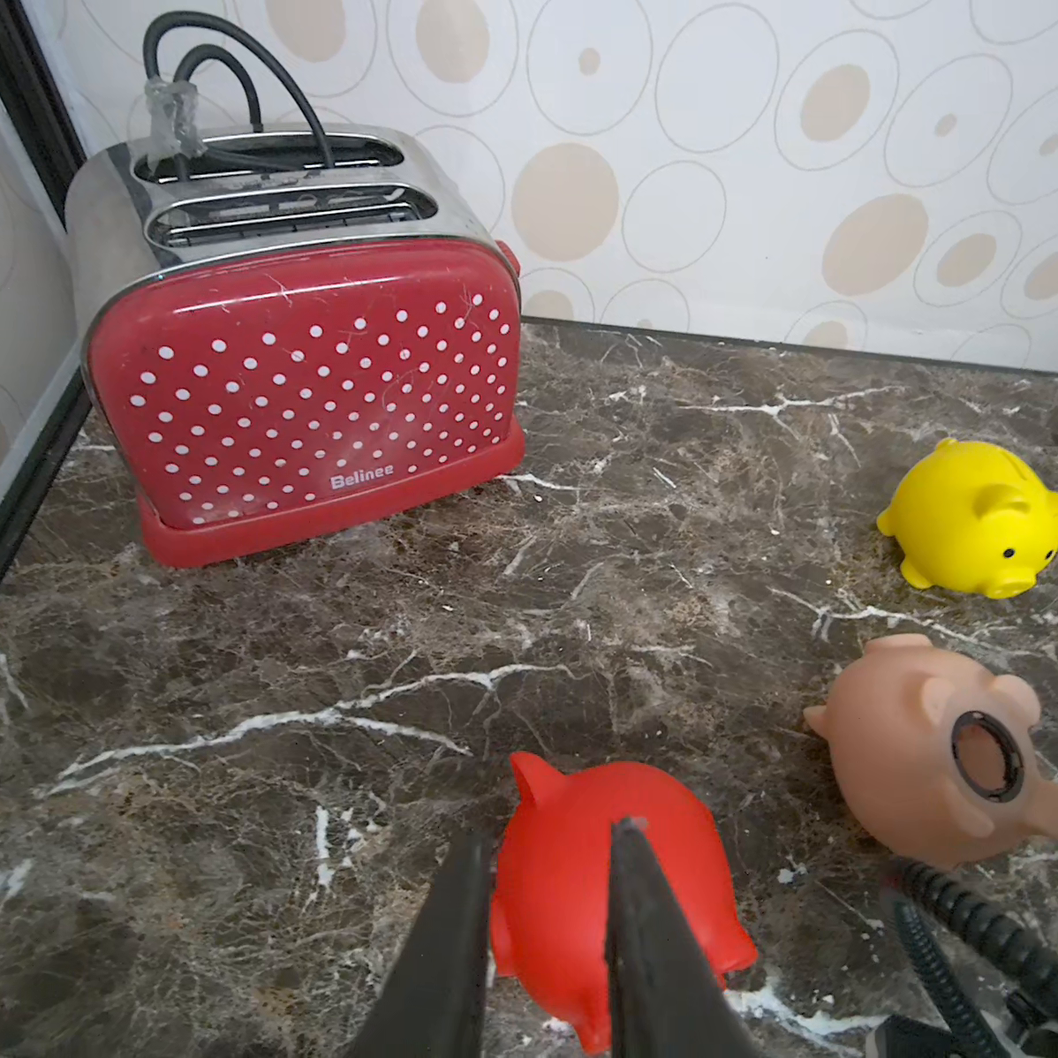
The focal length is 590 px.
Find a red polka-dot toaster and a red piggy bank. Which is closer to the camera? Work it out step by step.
Red polka-dot toaster: at (298, 309), depth ≈ 30.8 cm
Red piggy bank: at (551, 865), depth ≈ 26.2 cm
Depths: 26.2 < 30.8
Closer: red piggy bank
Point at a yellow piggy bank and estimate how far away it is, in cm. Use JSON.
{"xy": [975, 518], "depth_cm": 43.7}
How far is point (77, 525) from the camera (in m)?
0.416
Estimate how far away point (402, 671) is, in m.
0.393
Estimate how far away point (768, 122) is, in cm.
53.7
